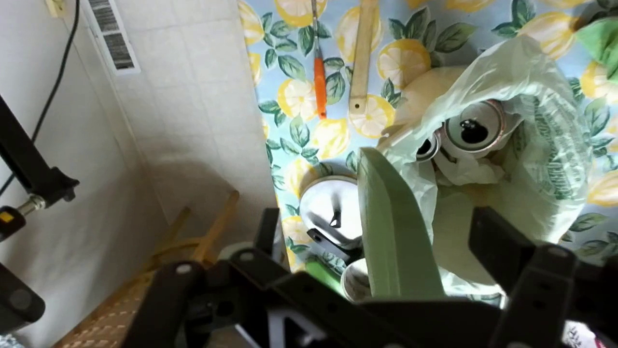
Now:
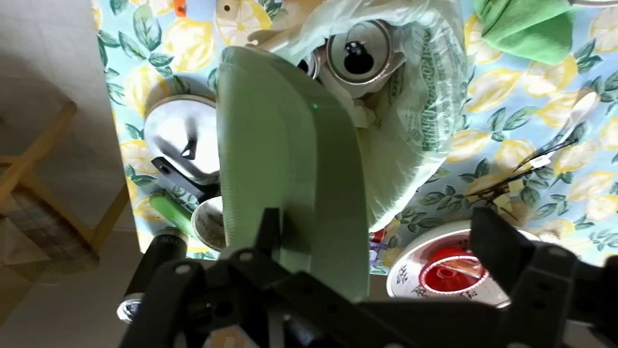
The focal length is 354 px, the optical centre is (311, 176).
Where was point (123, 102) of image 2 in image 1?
[283, 187]
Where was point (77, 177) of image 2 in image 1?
hidden
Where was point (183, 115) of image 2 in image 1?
[329, 192]
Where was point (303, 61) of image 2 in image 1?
[427, 140]
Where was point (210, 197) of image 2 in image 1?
[354, 260]
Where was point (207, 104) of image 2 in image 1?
[348, 181]
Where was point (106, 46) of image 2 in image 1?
[271, 149]
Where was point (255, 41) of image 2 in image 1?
[386, 134]
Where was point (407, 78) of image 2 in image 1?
[528, 134]
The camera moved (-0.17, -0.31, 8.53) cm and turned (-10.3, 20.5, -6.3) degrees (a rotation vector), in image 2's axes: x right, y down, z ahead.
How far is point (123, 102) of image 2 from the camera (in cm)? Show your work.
Match in image 1: (283, 187)
Lens distortion: small
Corrected for the turn = (283, 187) rotated by (10.3, -20.5, 6.3) degrees = (147, 109)
Shift in x = 147 − 123 = 24 px
Pixels from centre = 147 − 311 = -164 px
Depth = (focal length × move right − pixels from centre × move ahead) / shift = (354 × (-0.17) − (-164) × 8.53) / 24 = (-60.18 − (-1398.92)) / 24 = 1338.74 / 24 = 55.8 cm
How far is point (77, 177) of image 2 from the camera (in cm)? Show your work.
Match in image 1: hidden, so can't triangulate
Depth by eye ≈ 165.7 cm
